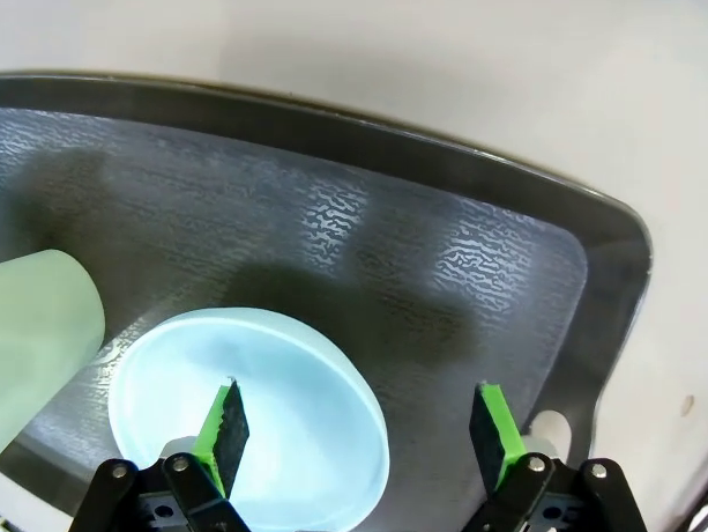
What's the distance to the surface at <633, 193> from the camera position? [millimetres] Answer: I'd estimate 164 millimetres.
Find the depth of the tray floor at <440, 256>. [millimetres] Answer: The depth is 175 millimetres.
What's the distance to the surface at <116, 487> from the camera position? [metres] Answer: Maybe 0.080 metres.
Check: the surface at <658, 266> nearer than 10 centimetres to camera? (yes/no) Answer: No.
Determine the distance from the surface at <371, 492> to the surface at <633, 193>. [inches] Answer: 6.8 inches
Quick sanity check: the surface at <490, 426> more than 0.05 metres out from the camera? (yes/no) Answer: Yes.
